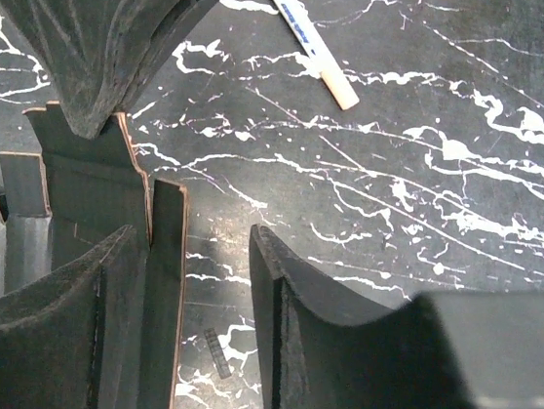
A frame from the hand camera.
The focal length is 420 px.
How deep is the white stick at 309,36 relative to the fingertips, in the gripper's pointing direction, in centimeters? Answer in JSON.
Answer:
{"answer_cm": 17.0}
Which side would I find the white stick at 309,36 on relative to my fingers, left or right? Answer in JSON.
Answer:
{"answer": "right"}
